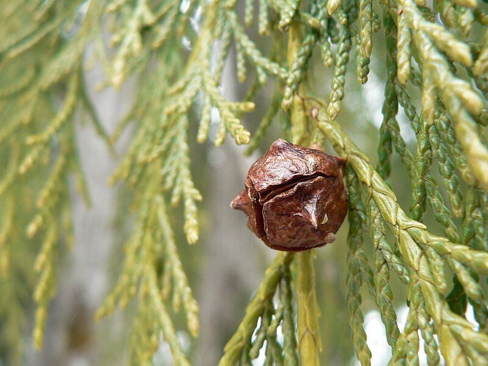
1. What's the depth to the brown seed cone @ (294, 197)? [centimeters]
Close to 7.0 centimeters.
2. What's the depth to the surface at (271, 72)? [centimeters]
Close to 8.6 centimeters.
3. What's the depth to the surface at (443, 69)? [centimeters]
Close to 6.1 centimeters.
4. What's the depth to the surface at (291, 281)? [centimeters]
Close to 8.0 centimeters.
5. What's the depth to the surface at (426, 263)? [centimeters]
Close to 6.7 centimeters.
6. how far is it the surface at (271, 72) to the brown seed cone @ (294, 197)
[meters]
approx 0.021 meters
